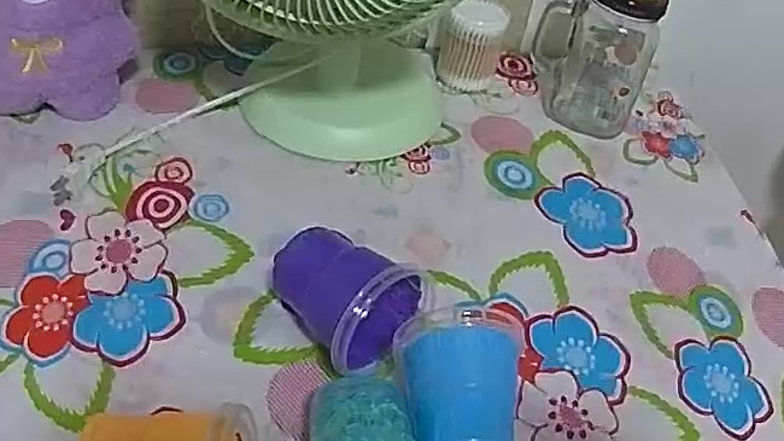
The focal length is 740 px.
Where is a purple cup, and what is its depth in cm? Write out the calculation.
Location: (345, 290)
Opposite edges: (302, 329), (385, 256)
Size in the image = √((385 - 302)² + (329 - 256)²) = 111 px
Physical size ≈ 6.8 cm
Distance = focal length × physical size / size in the image = 740 × 6.8 / 111 = 45.3 cm
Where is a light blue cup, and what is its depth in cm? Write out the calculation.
Location: (462, 396)
Opposite edges: (403, 396), (517, 400)
Size in the image = √((517 - 403)² + (400 - 396)²) = 114 px
Physical size ≈ 6.4 cm
Distance = focal length × physical size / size in the image = 740 × 6.4 / 114 = 41.5 cm
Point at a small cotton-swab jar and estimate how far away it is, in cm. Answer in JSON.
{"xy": [472, 42], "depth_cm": 62.2}
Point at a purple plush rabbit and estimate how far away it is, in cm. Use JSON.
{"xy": [58, 4], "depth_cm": 52.8}
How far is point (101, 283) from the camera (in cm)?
49.5
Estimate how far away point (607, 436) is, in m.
0.437
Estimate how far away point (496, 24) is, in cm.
61.4
